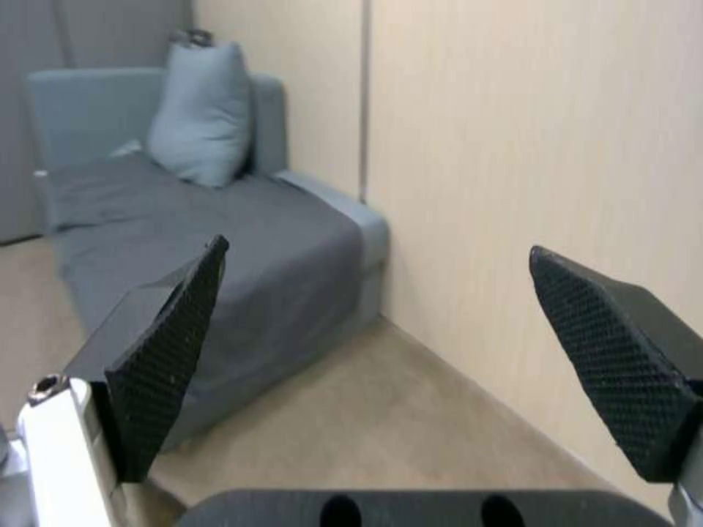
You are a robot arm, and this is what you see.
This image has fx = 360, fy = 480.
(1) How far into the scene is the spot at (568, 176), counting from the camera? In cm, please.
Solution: Somewhere near 72 centimeters.
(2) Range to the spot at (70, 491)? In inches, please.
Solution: It's 2 inches away.
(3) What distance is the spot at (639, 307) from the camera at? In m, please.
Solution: Estimated at 0.09 meters.
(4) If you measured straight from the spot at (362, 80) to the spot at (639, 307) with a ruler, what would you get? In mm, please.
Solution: I get 1077 millimeters.
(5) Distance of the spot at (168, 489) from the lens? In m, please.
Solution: The camera is 0.76 meters from the spot at (168, 489).
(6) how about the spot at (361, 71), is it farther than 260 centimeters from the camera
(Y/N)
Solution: N
